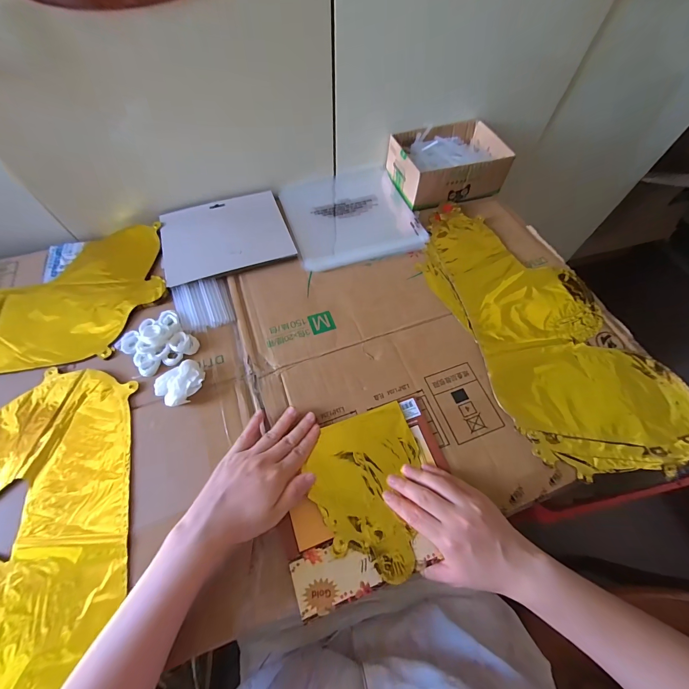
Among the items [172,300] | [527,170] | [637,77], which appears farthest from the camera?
[527,170]

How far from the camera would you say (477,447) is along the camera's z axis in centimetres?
37.0

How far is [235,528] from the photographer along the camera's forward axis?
277mm

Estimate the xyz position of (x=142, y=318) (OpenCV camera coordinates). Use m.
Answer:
(-0.282, -0.036, 0.437)

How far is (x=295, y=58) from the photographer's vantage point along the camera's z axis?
1.922 feet

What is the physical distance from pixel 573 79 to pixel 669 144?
54.5 cm

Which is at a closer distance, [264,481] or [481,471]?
[264,481]

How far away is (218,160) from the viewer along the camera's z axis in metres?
0.629

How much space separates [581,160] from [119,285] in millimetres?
1407

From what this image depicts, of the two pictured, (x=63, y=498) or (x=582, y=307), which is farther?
(x=582, y=307)

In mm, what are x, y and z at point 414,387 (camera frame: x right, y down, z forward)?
(90, 55, 401)

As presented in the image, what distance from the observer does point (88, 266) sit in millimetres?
489

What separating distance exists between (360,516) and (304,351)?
207 mm

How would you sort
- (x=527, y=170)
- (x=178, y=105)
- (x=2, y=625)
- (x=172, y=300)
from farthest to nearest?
1. (x=527, y=170)
2. (x=178, y=105)
3. (x=172, y=300)
4. (x=2, y=625)

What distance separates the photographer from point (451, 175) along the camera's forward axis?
52.7cm

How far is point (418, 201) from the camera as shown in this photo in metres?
0.550

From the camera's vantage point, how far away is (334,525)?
322mm

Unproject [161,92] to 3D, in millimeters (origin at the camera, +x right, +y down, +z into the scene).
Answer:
(-306, -421, 522)

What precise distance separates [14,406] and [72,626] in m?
0.255

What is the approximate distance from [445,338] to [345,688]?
0.396m

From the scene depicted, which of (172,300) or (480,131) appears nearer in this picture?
(172,300)

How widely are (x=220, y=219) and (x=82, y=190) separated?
20.6cm

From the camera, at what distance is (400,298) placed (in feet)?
1.533
